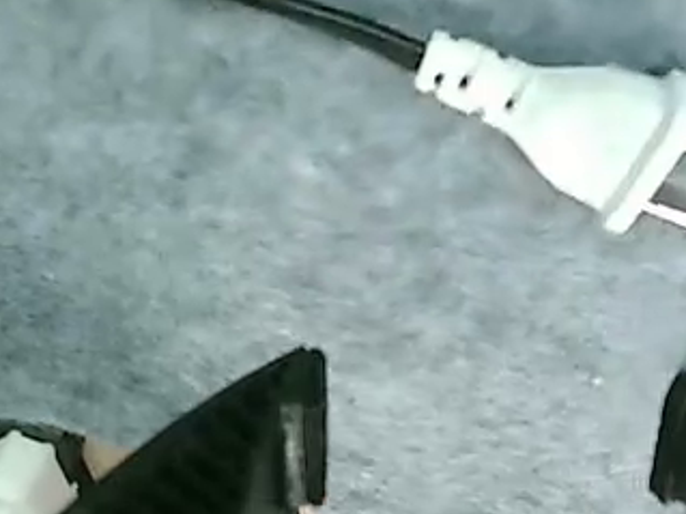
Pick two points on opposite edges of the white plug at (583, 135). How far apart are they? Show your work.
Real size ~ 2.0 cm
Edges: (549, 181), (631, 71)
Size in pixels = sqrt((631 - 549)**2 + (181 - 71)**2) = 137 px
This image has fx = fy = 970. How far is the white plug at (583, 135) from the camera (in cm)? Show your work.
Distance = focal length * real size / size in pixels = 970 * 2.0 / 137 = 14.2 cm
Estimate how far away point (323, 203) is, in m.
0.170
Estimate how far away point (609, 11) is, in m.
0.141
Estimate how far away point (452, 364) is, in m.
0.190
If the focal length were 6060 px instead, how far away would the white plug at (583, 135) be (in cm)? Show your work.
Distance = focal length * real size / size in pixels = 6060 * 2.0 / 137 = 88.5 cm
